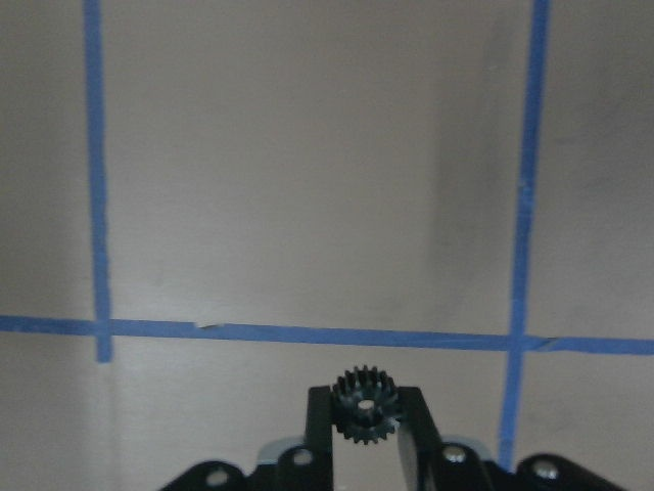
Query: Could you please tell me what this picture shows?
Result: A black gripper is holding a small dark gear above a pale surface marked with strips of blue tape.
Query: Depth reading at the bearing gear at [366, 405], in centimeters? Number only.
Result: 15.1
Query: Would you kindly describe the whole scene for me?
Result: The view looks onto a plain, pale surface with blue tape running across it in straight lines that cross each other. At the bottom, two black gripper fingers with visible screws hold a small dark gear with a hole in its middle. Nothing else is lying on the surface.
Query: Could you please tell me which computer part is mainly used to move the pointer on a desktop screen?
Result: The mouse
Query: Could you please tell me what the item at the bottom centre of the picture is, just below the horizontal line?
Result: A small dark gear
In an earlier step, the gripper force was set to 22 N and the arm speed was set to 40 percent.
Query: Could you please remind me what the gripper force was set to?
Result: The gripper force was set to 22 N.
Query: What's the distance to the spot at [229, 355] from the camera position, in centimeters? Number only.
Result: 28.7
